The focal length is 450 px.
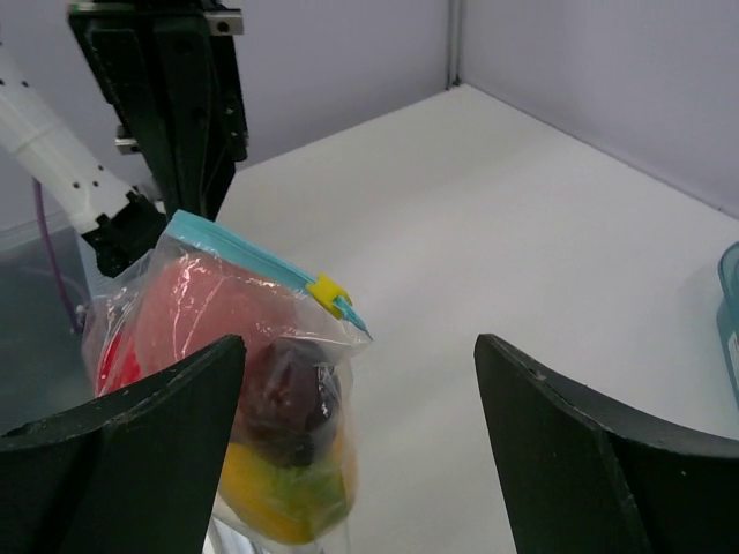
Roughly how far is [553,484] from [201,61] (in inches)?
9.15

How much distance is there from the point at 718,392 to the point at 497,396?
481 millimetres

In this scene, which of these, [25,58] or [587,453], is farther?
[25,58]

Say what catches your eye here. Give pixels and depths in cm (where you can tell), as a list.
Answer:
- mango [278,492]: 18.4 cm
- yellow slider [328,294]

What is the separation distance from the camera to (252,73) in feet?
2.678

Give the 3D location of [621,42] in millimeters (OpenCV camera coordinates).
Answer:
(390, -369, 690)

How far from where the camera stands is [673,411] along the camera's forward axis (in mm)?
456

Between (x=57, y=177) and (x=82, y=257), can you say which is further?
(x=82, y=257)

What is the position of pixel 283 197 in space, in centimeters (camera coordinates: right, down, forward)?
(-14.5, -14.1, 76.6)

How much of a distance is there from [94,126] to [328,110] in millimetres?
434

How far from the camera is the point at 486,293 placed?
585 mm

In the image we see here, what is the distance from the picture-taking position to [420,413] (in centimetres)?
47.9

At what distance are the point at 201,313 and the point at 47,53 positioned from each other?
2.244ft

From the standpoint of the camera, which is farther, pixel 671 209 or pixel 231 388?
pixel 671 209

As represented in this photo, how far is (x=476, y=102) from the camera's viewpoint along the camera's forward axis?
0.944 metres

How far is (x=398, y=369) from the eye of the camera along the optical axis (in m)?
0.518

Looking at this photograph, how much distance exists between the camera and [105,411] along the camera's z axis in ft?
0.271

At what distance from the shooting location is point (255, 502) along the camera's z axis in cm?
18.5
